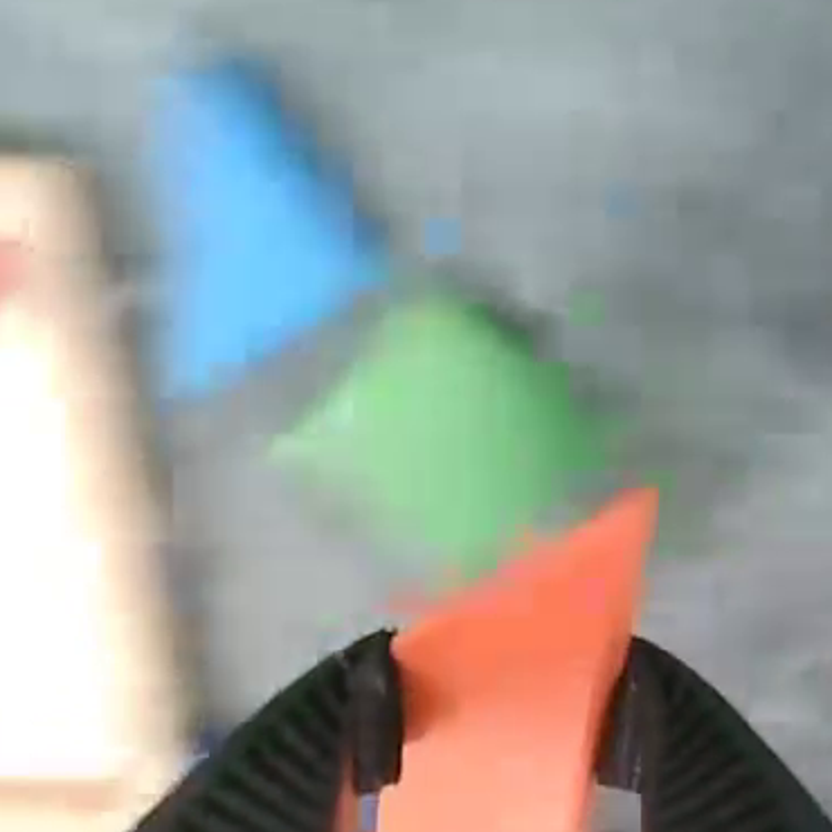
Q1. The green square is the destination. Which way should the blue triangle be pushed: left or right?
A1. right

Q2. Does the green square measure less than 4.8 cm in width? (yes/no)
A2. yes

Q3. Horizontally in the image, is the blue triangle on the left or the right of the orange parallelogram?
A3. left

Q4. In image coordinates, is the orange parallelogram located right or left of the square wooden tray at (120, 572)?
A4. right

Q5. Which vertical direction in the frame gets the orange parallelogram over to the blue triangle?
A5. up

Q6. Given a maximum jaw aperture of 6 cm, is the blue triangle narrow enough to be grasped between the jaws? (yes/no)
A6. yes

